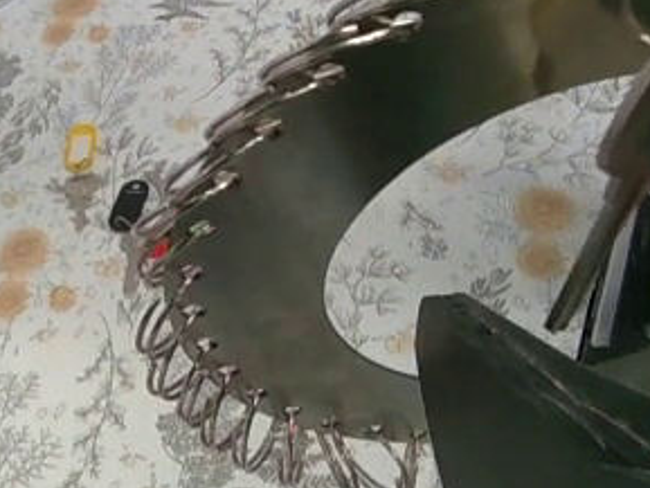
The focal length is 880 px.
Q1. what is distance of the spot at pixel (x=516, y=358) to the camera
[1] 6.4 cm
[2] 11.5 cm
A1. 2

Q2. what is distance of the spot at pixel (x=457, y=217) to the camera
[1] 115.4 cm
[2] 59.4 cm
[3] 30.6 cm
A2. 2

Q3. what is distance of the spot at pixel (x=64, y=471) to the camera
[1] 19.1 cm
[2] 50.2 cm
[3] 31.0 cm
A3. 2

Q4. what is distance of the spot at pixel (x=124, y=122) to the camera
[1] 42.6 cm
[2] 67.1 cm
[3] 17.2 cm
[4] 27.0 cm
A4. 2

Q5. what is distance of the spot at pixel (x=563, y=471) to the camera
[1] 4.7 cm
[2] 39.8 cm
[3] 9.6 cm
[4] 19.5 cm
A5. 3

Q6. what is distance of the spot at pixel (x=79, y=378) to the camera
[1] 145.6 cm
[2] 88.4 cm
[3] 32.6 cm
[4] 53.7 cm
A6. 4

